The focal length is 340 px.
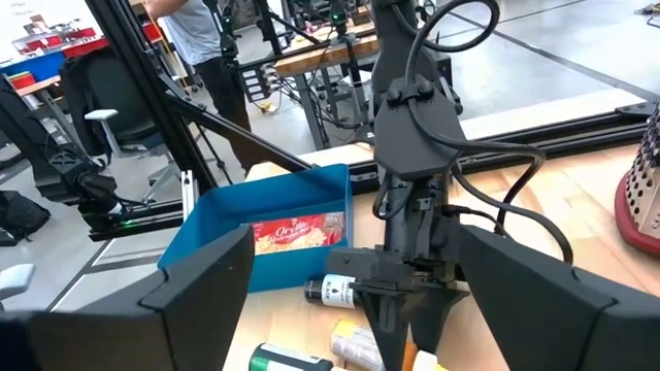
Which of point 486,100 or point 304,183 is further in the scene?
point 486,100

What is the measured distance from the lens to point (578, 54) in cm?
280.8

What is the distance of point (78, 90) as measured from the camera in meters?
2.26

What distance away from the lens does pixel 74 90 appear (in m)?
2.25

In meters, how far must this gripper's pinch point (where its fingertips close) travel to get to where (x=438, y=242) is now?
0.20

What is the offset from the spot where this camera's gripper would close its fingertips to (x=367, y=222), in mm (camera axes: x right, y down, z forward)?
(47, 39, 384)

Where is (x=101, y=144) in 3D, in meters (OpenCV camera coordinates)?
(-1.654, -0.277, 2.430)

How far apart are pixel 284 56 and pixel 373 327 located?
170.8cm

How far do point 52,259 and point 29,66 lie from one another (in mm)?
1993

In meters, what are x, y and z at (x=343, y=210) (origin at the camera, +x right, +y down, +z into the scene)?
(0.024, 0.043, 0.518)

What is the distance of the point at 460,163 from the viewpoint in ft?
1.71

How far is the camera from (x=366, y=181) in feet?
1.79

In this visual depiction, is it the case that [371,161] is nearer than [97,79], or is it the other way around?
[371,161]

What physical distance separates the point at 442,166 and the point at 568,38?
3.88 metres

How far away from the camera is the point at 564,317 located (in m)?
0.07

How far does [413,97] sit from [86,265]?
2.63 meters

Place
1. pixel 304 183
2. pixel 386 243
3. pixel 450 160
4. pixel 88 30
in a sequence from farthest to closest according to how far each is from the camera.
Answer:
pixel 88 30
pixel 304 183
pixel 386 243
pixel 450 160

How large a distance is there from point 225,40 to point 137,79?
1.46 meters

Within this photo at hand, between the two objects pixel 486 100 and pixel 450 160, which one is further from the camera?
pixel 486 100

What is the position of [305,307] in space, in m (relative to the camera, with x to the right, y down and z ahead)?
(-0.027, 0.146, 0.393)

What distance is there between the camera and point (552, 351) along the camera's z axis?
69mm

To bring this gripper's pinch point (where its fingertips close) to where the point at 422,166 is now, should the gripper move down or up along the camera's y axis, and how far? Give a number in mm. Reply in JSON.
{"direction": "up", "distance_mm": 30}

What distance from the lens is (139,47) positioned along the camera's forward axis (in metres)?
0.46

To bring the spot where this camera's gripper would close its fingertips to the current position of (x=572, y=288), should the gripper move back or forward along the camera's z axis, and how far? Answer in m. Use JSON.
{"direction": "back", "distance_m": 0.044}

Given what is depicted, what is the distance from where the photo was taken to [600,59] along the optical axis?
8.601 ft

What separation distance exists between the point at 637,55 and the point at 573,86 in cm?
63.8

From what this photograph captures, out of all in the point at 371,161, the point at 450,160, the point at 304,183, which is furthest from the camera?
the point at 371,161
